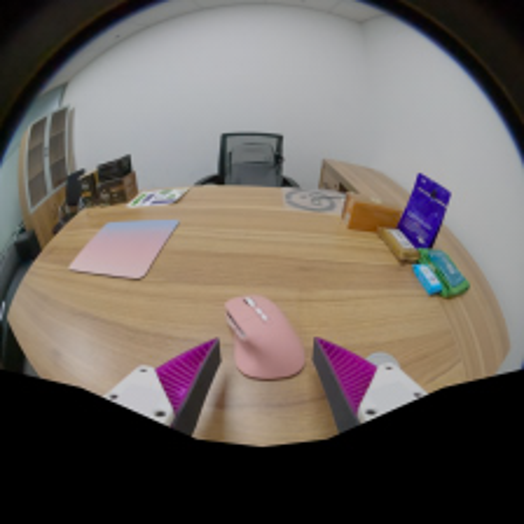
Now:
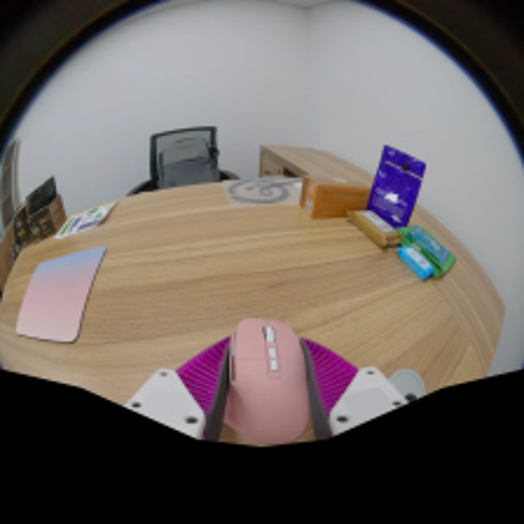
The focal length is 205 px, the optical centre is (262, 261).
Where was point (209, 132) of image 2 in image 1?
[276, 139]
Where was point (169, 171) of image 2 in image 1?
[236, 170]
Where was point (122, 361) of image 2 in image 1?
[179, 295]
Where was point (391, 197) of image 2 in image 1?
[419, 220]
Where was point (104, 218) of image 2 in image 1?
[177, 199]
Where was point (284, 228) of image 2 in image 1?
[322, 232]
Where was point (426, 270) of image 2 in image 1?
[434, 286]
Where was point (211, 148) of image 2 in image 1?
[277, 155]
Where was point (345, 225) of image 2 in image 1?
[373, 238]
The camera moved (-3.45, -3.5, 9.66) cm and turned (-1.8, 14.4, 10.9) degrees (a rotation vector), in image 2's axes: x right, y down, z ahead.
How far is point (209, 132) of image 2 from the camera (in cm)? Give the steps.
In image 1: (276, 139)
Lens distortion: too large to triangulate
Depth by eye ≈ 105.7 cm
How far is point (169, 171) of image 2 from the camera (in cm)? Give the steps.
In image 1: (236, 170)
Lens distortion: too large to triangulate
Depth by eye ≈ 95.4 cm
